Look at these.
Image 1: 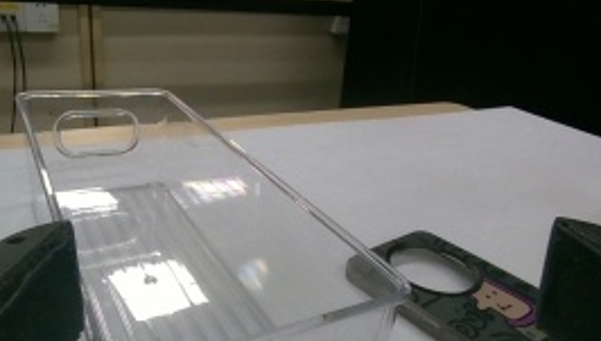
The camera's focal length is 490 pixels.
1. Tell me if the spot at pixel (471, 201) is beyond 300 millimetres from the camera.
yes
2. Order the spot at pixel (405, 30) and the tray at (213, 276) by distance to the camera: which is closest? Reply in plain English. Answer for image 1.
When the spot at pixel (405, 30) and the tray at (213, 276) are compared by distance to the camera, the closer is the tray at (213, 276).
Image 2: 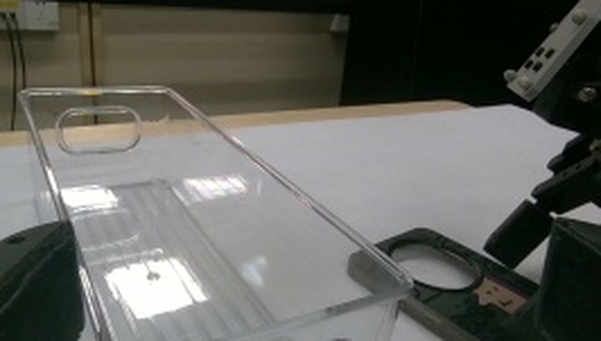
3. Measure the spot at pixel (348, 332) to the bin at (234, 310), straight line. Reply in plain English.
The direct distance between the spot at pixel (348, 332) and the bin at (234, 310) works out to 109 millimetres.
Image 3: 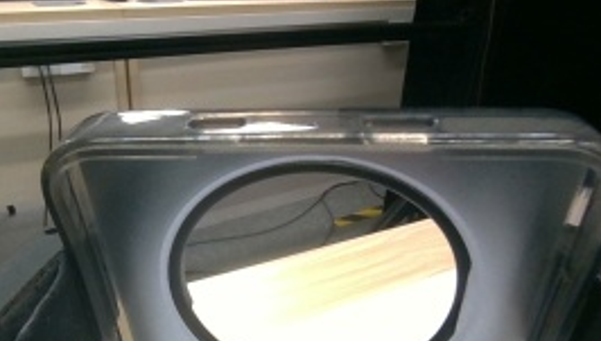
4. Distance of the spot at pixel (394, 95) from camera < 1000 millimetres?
no
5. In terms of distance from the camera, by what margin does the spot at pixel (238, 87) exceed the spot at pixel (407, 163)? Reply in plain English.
The spot at pixel (238, 87) is farther from the camera than the spot at pixel (407, 163) by 1513 millimetres.
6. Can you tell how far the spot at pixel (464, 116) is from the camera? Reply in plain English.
The depth of the spot at pixel (464, 116) is 70 millimetres.
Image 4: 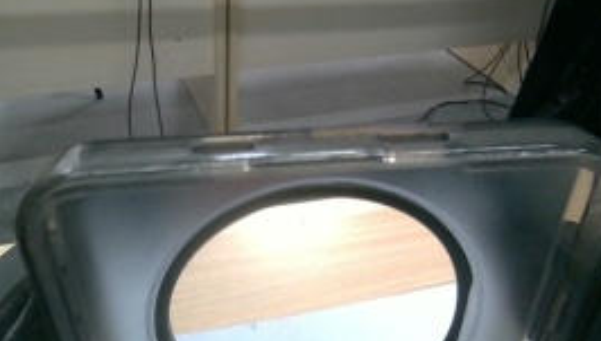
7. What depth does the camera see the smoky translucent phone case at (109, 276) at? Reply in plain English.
The depth of the smoky translucent phone case at (109, 276) is 66 millimetres.
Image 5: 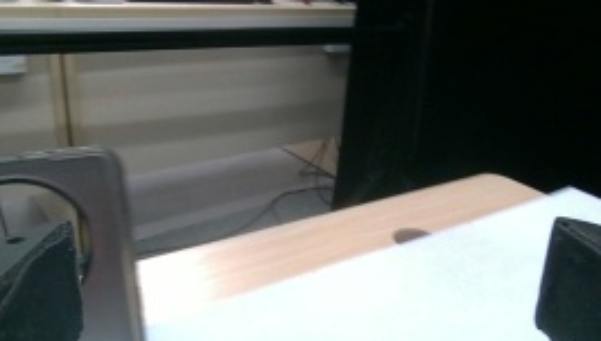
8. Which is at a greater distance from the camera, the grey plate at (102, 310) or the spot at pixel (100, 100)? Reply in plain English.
Of the grey plate at (102, 310) and the spot at pixel (100, 100), the one sitting further away is the spot at pixel (100, 100).
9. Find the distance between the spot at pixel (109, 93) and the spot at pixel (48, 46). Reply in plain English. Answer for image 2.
The actual distance between the spot at pixel (109, 93) and the spot at pixel (48, 46) is close to 1228 millimetres.
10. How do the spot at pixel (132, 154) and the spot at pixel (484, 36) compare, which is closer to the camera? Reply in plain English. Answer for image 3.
Checking the spot at pixel (132, 154) against the spot at pixel (484, 36), the one with less depth is the spot at pixel (132, 154).
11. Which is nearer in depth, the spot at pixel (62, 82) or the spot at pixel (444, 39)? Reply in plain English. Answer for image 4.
From the camera's viewpoint, the closer of the spot at pixel (62, 82) and the spot at pixel (444, 39) is the spot at pixel (62, 82).
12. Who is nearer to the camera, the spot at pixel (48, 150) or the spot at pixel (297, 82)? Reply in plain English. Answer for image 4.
Comparing the spot at pixel (48, 150) and the spot at pixel (297, 82), the smaller distance from the camera belongs to the spot at pixel (48, 150).
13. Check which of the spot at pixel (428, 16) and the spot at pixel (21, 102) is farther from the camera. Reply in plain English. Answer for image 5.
Seen from the camera, of the spot at pixel (428, 16) and the spot at pixel (21, 102) the further one is the spot at pixel (428, 16).
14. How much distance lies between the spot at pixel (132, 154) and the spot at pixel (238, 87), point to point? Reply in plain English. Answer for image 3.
The spot at pixel (238, 87) lies at a distance from the spot at pixel (132, 154) of about 1547 millimetres.
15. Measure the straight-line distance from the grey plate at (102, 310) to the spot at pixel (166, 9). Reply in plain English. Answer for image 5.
The grey plate at (102, 310) and the spot at pixel (166, 9) are 1349 millimetres apart.
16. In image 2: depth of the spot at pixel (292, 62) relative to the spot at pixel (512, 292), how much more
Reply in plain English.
The distance from the camera to the spot at pixel (292, 62) minus the distance to the spot at pixel (512, 292) comes out to 1689 millimetres.
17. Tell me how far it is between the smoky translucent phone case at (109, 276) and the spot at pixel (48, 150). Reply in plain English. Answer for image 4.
The straight-line distance between the smoky translucent phone case at (109, 276) and the spot at pixel (48, 150) is 1595 millimetres.
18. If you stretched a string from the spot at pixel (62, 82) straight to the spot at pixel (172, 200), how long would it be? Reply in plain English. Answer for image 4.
The real-world distance between the spot at pixel (62, 82) and the spot at pixel (172, 200) is approximately 1288 millimetres.
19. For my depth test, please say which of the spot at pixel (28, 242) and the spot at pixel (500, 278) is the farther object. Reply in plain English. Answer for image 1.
From the camera's viewpoint, the farther of the spot at pixel (28, 242) and the spot at pixel (500, 278) is the spot at pixel (500, 278).
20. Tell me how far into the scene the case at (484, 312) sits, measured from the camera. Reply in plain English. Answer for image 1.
In camera coordinates, the case at (484, 312) has a depth of 258 millimetres.
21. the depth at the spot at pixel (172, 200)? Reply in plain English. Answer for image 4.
The picture puts the spot at pixel (172, 200) at a depth of 63 millimetres.
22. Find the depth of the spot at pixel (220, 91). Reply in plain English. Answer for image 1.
The estimated depth of the spot at pixel (220, 91) from the camera is 1799 millimetres.
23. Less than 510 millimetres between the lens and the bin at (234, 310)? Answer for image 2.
yes
